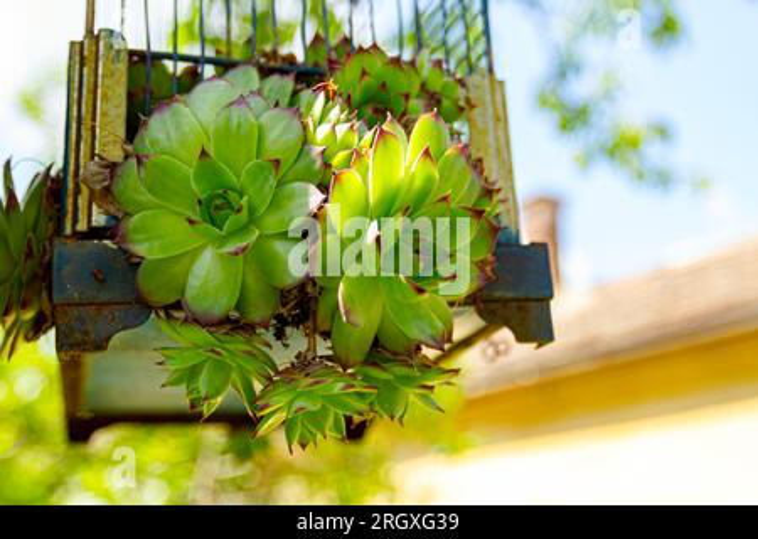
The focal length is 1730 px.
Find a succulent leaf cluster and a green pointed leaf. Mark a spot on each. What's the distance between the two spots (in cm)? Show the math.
Succulent leaf cluster: at (245, 243), depth ≈ 64.9 cm
Green pointed leaf: at (165, 234), depth ≈ 66.3 cm
Offset across the image ≈ 3.2 cm
Depth offset = 66.3 − 64.9 = 1.4 cm
Straight-line distance = √(offset across the image² + depth offset²) = √(3.2² + 1.4²) = 3.5 cm
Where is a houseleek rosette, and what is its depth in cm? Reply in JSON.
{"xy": [219, 197], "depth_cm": 66.9}
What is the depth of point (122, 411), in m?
0.92
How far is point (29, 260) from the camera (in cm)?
78.3
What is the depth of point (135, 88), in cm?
81.6
